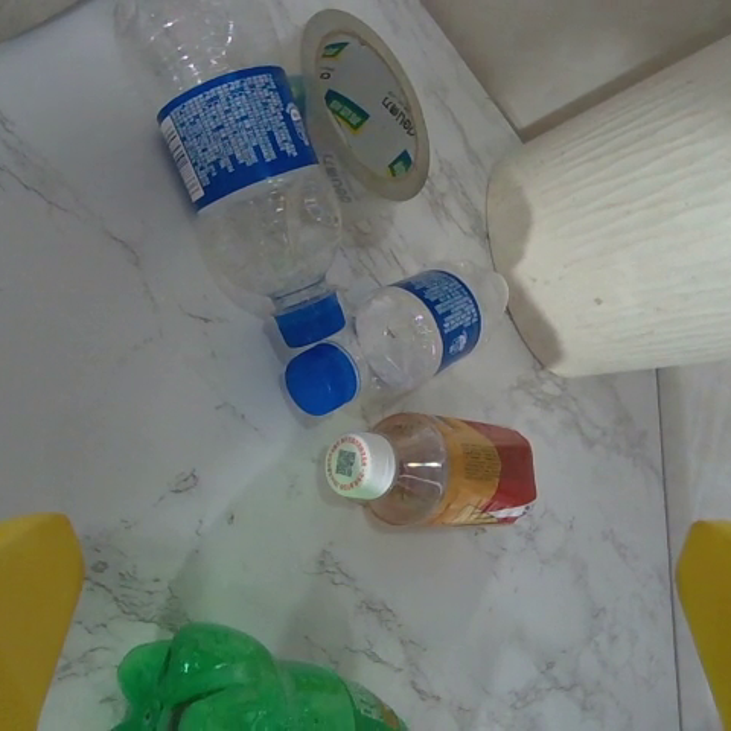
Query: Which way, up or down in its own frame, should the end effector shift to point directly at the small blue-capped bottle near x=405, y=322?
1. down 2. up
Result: 1
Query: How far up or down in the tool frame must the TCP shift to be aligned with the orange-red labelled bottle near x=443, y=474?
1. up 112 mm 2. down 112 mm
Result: 2
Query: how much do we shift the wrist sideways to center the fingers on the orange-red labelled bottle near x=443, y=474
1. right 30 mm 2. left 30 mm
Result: 1
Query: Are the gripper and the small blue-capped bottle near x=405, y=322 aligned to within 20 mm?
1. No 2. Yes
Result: 1
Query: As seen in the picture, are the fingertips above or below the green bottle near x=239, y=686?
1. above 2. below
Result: 1
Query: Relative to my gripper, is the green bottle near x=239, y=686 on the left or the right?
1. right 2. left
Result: 2
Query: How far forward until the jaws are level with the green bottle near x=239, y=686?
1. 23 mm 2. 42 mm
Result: 2
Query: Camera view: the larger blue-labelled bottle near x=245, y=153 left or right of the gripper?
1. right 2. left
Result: 2
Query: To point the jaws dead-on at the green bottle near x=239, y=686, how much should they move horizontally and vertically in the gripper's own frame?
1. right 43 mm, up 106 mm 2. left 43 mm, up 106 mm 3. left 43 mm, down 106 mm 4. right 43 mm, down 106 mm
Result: 3
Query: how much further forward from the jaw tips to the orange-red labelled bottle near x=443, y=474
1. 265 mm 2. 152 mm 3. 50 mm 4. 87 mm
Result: 2
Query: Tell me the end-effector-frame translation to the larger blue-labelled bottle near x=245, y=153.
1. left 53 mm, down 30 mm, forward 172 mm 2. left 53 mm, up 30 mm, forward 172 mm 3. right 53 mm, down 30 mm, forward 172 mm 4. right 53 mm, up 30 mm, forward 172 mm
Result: 2
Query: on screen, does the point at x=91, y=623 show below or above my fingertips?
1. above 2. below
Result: 2
